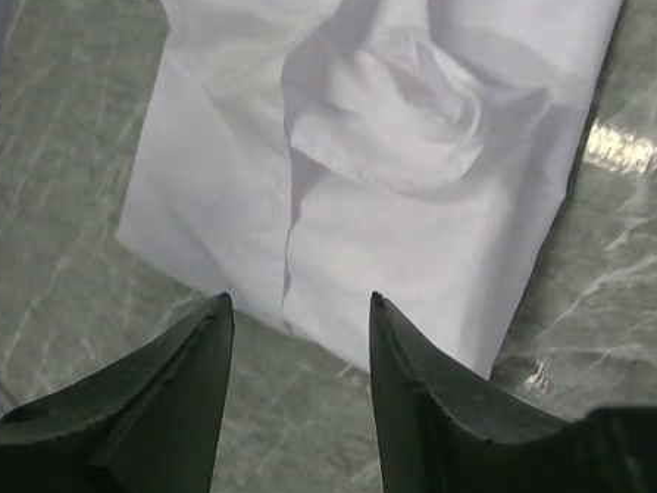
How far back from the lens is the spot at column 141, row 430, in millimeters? 76mm
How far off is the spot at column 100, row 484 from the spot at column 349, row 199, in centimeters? 24.5cm
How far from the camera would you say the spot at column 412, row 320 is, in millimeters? 281mm
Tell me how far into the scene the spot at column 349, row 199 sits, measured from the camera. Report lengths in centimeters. 30.1cm
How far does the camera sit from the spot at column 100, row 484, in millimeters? 63mm
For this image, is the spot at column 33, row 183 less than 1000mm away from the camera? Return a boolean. True
